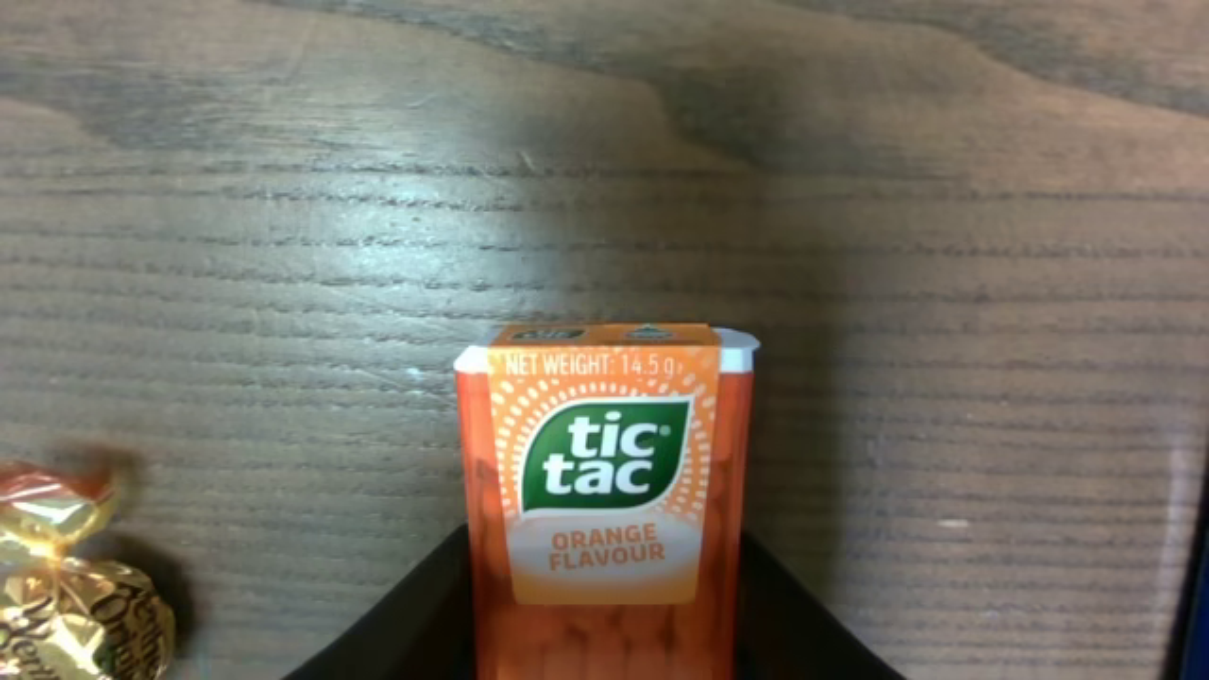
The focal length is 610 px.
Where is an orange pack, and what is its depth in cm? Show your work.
Position in the image: (607, 407)
Edge pixels: (467, 502), (741, 502)
Span in pixels = 741 - 467 = 274 px
Physical span: about 3.4 cm
Depth = focal length * physical span / span in pixels = 610 * 3.4 / 274 = 7.6 cm
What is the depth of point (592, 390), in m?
0.072
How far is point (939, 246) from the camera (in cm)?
8.9
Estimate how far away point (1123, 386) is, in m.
0.094
